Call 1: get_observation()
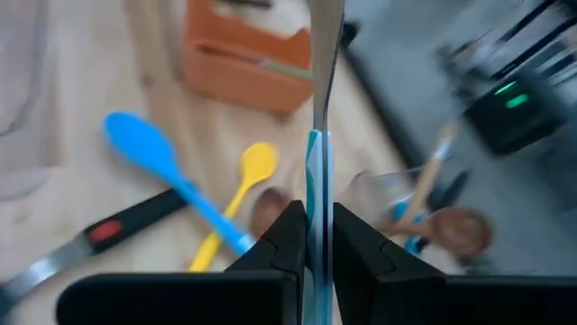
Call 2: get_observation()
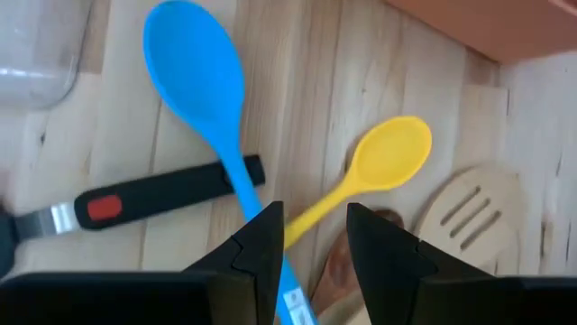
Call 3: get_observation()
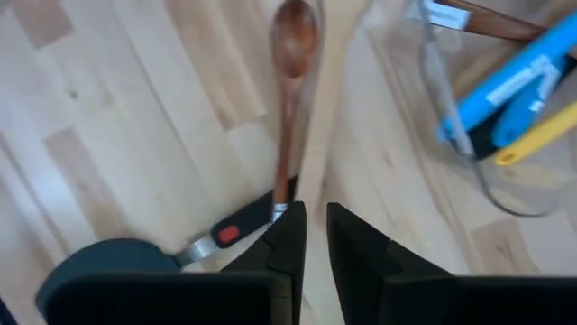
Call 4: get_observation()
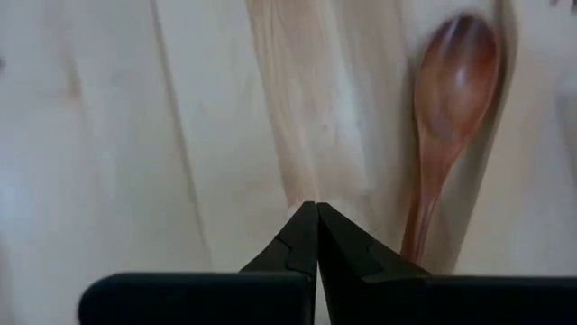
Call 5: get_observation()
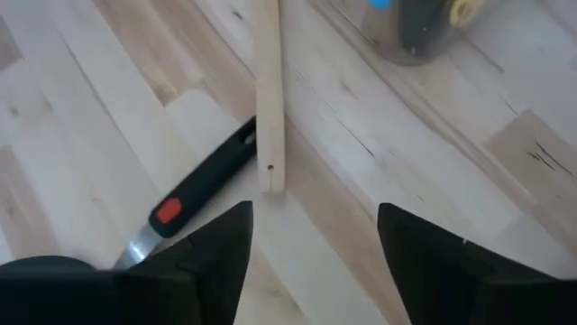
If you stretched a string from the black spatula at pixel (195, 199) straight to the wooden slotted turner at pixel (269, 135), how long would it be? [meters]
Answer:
about 0.07 metres
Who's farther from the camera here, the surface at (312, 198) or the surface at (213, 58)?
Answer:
the surface at (213, 58)
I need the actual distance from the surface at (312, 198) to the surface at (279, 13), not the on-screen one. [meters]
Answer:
about 0.17 metres
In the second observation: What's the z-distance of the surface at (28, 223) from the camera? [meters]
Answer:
about 0.19 metres
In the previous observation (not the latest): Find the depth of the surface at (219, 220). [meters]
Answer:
about 0.15 metres
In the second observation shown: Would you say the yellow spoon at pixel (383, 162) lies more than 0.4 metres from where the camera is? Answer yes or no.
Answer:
no
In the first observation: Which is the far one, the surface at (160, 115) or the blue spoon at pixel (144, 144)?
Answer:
the surface at (160, 115)
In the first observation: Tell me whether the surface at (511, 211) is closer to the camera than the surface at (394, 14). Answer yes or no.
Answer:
yes
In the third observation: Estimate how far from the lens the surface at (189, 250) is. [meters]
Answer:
about 0.30 metres
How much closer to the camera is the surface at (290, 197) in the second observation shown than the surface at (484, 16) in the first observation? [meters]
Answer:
3.82 metres
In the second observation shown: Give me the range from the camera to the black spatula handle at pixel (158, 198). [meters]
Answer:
about 0.19 metres
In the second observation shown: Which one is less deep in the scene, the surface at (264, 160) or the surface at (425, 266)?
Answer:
the surface at (425, 266)
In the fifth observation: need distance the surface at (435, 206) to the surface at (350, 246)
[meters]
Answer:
about 0.07 metres
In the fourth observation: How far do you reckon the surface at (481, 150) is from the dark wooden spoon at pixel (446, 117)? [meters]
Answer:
about 0.03 metres
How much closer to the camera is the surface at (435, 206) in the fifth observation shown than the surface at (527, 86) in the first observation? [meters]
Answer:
2.18 metres
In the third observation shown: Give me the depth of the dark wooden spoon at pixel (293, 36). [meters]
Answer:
about 0.25 metres
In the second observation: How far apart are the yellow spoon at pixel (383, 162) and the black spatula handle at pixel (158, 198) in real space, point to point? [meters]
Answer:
about 0.15 metres
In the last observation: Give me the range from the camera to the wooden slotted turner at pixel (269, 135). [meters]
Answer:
about 0.22 metres
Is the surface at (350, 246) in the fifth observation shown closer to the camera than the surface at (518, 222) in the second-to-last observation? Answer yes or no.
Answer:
no
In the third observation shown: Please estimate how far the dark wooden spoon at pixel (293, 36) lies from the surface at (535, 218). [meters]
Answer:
about 0.28 metres
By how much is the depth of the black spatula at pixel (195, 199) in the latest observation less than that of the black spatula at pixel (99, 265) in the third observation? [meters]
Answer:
0.06 metres
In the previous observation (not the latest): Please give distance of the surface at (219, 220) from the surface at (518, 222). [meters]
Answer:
about 0.16 metres
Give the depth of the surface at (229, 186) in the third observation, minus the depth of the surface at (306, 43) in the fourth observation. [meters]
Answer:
0.14 metres
